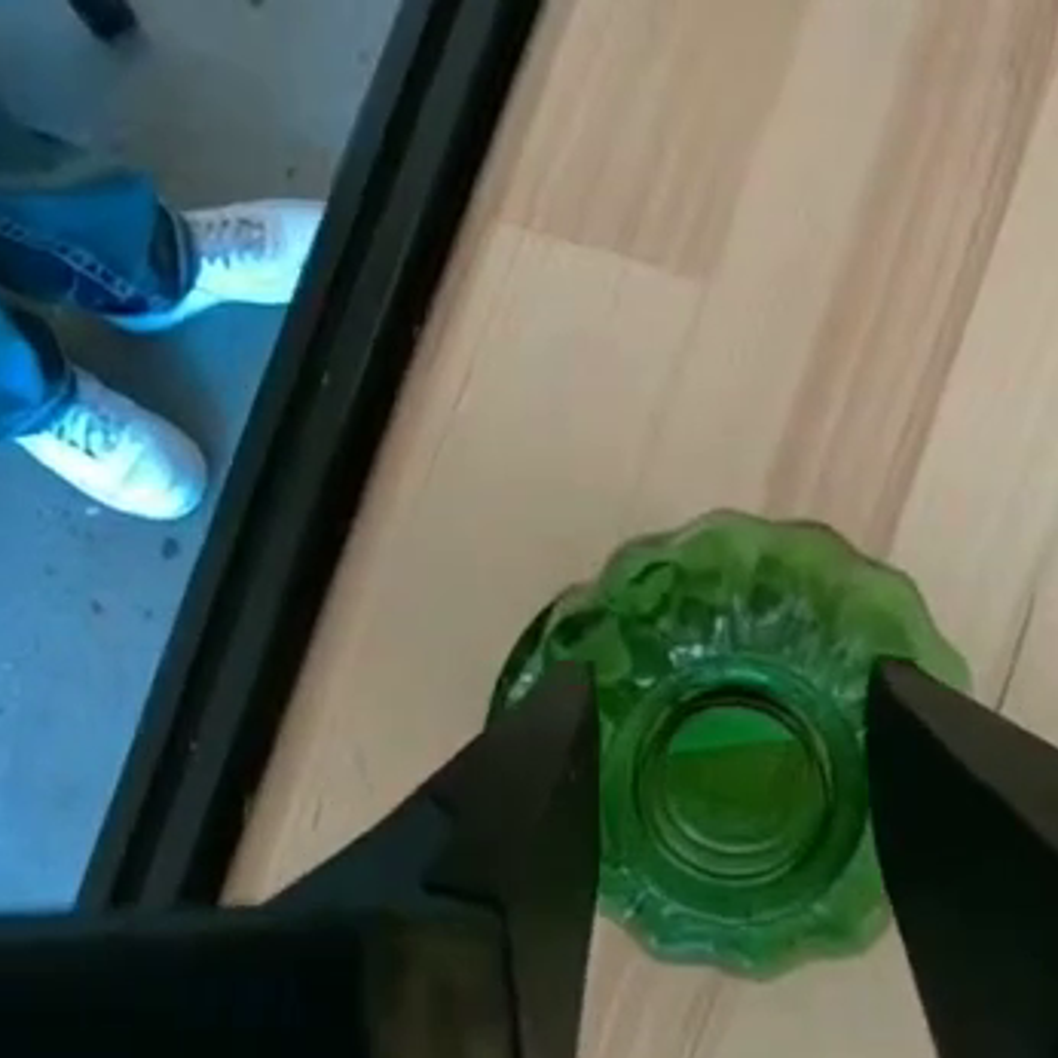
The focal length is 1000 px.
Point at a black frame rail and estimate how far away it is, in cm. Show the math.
Location: (218, 698)
Endpoints: (247, 430), (365, 473)
Apparent span = √((365 - 247)² + (473 - 430)²) = 126 px
Actual span ≈ 2.4 cm
Distance = focal length · actual span / apparent span = 1000 · 2.4 / 126 = 19.0 cm
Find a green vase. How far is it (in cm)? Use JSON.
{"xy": [729, 628], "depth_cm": 10.8}
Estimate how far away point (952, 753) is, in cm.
8.0
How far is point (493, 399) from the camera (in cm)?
18.9
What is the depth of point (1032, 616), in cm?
17.2
